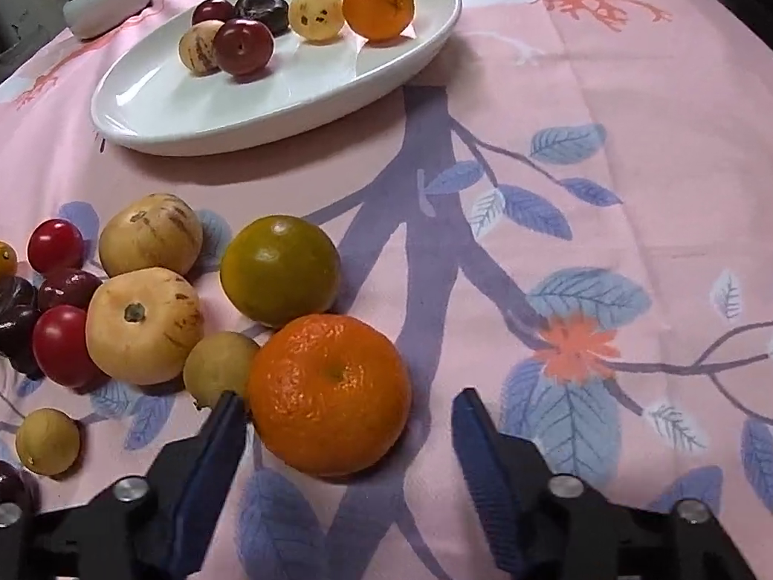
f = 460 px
Q: If air were blown at the small yellow fruit at x=48, y=440 from the outside inward toward the photo's middle, which way would the small yellow fruit at x=48, y=440 be pushed, left or right?
[A] right [B] left
A: [A]
Q: To tow the mandarin at x=328, y=383 over to the small yellow fruit at x=48, y=440, which way should the robot drag it, right or left?
[A] right [B] left
A: [B]
Q: Could the gripper sweep through the whole left half of the photo and hit the part of the white oval plate at x=147, y=105?
[A] no [B] yes
A: [B]
